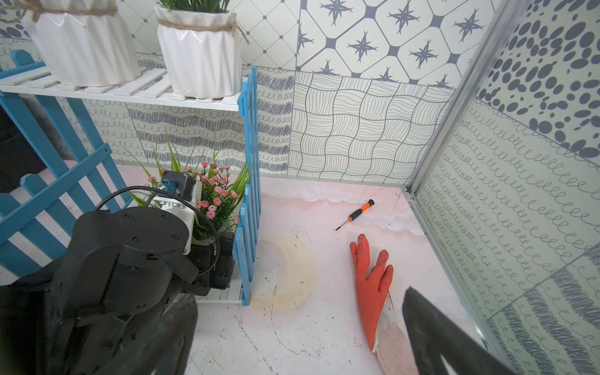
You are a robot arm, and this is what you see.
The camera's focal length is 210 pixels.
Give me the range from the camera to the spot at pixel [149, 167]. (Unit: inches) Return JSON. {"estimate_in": 23.2}
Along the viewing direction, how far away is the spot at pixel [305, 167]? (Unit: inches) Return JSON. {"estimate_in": 24.7}
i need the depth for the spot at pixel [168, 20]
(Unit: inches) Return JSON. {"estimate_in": 8.3}
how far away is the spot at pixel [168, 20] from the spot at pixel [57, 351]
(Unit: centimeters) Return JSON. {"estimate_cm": 26.9}
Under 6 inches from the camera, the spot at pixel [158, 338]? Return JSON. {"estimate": true}
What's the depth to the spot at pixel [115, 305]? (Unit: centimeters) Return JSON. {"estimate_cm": 15.2}
